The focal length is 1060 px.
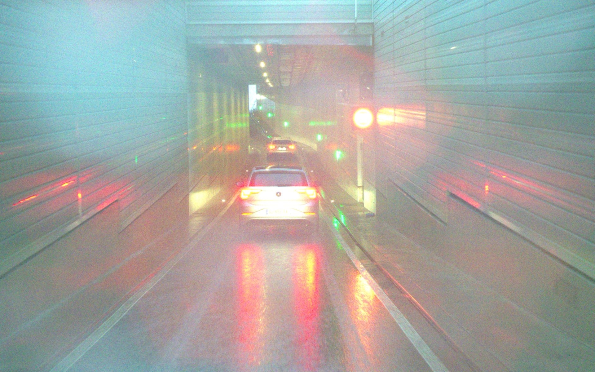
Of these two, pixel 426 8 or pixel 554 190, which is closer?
pixel 554 190

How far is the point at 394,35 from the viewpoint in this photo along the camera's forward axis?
79.9ft

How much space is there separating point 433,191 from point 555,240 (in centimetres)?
832

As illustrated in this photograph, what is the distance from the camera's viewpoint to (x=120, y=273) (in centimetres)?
1493

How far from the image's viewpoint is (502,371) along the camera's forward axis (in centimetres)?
811

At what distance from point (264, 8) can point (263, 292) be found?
906 cm

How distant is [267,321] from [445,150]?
6245 millimetres

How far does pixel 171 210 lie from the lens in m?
21.3

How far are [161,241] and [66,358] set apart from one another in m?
11.5

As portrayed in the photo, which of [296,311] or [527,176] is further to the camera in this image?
[296,311]

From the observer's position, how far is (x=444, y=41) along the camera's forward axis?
53.1 ft

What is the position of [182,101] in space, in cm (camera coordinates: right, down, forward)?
(-256, -182, 2406)

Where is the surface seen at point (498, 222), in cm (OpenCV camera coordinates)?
(239, 48, 1252)

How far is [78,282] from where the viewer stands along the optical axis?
11835 mm

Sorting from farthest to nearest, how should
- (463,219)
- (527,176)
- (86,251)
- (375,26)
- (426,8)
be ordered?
(375,26) > (426,8) > (463,219) > (86,251) > (527,176)

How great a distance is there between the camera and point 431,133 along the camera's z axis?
18009 mm

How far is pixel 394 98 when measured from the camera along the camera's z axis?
24629 mm

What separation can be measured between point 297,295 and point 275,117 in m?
3.55

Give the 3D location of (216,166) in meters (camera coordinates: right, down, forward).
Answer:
(-2.57, -0.50, 34.41)

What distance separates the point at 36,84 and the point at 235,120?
118ft

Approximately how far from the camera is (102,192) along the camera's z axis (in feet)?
44.2

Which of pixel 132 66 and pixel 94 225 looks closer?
pixel 94 225

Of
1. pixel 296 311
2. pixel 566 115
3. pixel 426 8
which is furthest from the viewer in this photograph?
pixel 296 311
